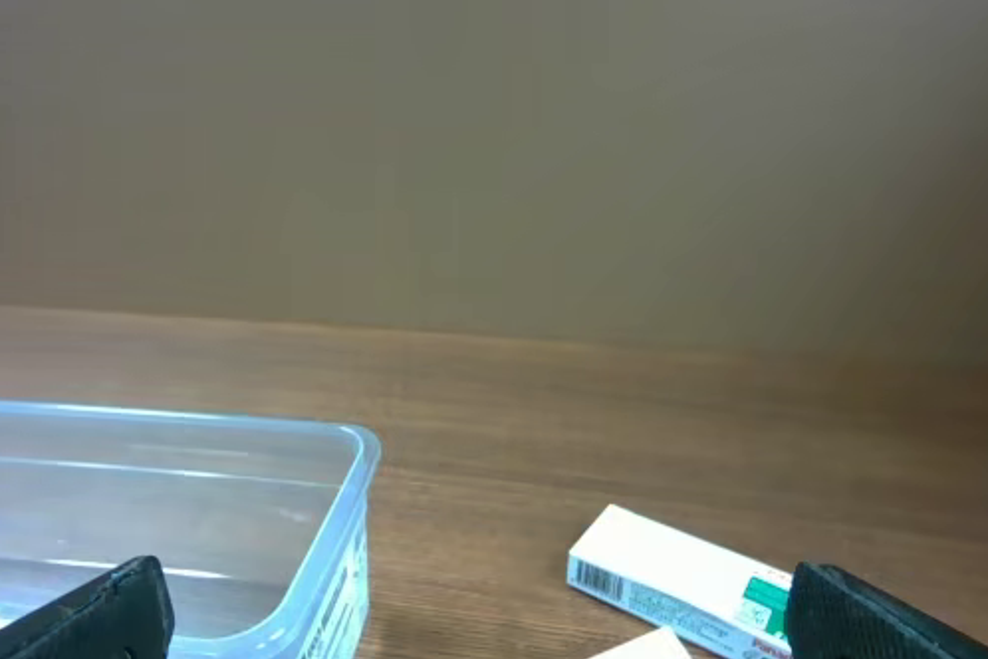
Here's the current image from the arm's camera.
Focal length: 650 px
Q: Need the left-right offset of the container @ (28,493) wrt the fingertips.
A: Roughly 24.4cm left.
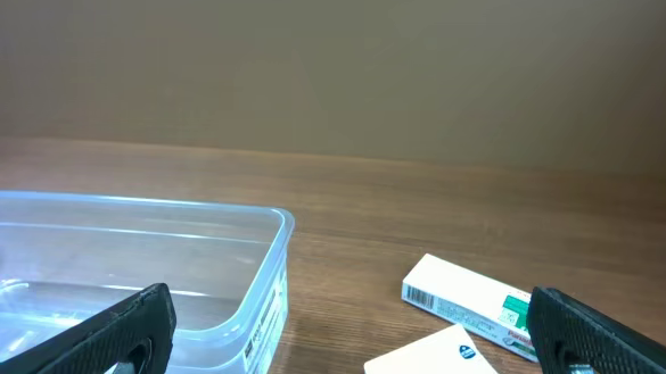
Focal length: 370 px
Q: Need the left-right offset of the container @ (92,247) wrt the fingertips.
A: Roughly 24.4cm left.
